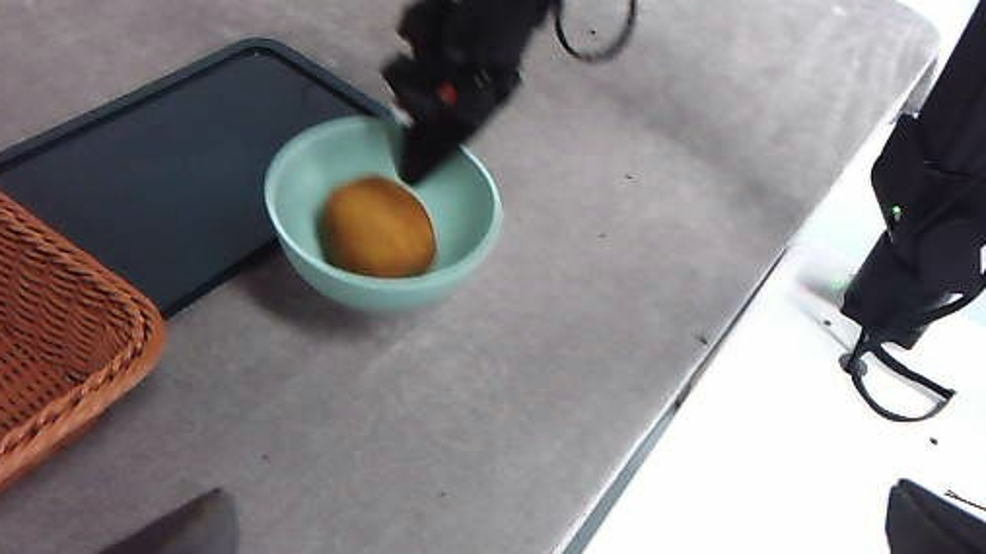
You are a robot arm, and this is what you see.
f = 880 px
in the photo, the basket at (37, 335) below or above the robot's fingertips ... Above.
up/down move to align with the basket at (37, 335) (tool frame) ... 4.1 inches down.
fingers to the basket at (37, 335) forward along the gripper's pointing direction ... 12.1 inches.
